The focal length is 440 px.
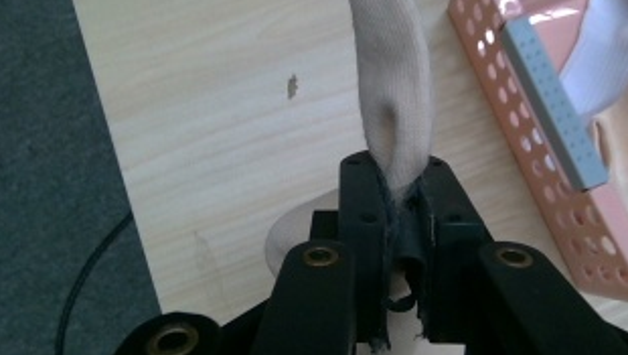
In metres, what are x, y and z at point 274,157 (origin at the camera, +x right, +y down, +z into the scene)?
(-0.023, -0.012, 0.264)

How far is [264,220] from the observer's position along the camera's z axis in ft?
0.844

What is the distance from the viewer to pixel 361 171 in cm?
10.6

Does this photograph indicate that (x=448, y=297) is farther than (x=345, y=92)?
No

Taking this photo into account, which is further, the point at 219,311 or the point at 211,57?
the point at 211,57

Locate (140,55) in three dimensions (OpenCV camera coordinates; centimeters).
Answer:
(-10.8, -7.6, 28.3)

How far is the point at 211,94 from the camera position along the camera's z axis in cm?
27.4

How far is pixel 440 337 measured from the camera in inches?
3.26

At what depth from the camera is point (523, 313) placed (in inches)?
2.30

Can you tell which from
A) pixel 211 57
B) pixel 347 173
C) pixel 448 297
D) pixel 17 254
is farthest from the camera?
pixel 17 254

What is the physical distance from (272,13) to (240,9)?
2.1 cm

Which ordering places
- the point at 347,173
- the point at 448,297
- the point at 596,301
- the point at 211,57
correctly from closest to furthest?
1. the point at 448,297
2. the point at 347,173
3. the point at 596,301
4. the point at 211,57

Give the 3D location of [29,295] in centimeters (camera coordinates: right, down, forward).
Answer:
(-55.1, 22.8, 90.7)

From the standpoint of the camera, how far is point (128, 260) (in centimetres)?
90.3

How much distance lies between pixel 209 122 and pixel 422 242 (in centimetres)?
20.6

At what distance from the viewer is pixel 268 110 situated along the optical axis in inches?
10.63

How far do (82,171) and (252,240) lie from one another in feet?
2.688

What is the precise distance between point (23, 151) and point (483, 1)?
3.330 feet

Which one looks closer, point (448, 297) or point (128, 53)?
point (448, 297)

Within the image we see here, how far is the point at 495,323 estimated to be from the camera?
65mm

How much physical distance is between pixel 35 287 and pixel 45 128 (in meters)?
0.322

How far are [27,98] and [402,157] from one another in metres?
1.094

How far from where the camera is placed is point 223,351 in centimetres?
6.3
